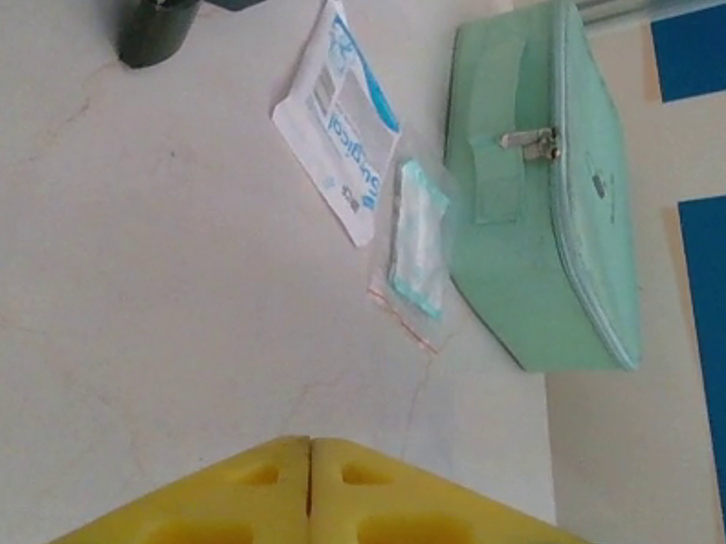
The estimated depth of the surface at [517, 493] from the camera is 58.2 cm.
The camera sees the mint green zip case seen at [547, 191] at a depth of 47.2 cm.
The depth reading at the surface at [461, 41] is 58.1 cm.
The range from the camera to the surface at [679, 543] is 69.0 cm.
